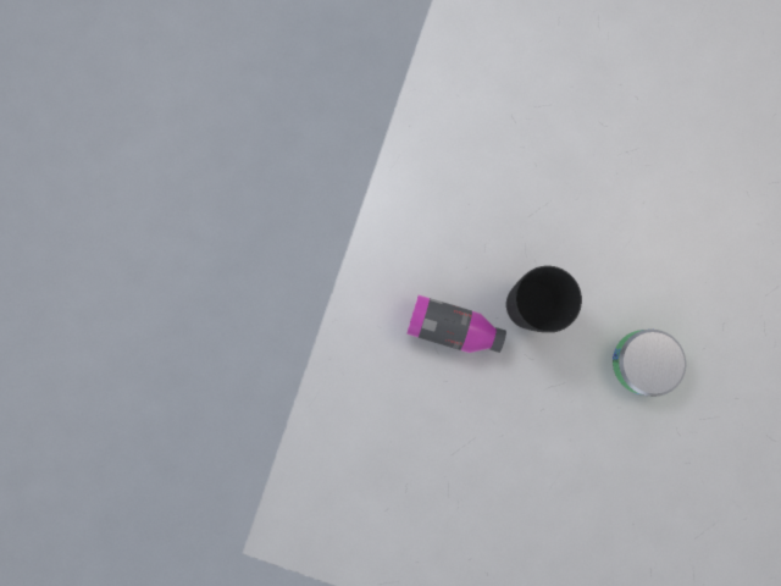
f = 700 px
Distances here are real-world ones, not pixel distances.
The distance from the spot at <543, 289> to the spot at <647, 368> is 16.2 cm.
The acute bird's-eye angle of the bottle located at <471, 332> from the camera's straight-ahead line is 72 deg.
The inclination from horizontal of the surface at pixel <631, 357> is 1 deg.
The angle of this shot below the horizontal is 85 deg.
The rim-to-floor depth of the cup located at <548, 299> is 10.1 cm.
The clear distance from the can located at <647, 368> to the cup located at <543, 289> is 8.7 cm.
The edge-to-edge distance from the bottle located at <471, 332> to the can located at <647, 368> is 14.7 cm.
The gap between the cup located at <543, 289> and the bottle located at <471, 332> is 1.6 cm.
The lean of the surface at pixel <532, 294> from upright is 90 deg.
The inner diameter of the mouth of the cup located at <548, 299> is 7.5 cm.
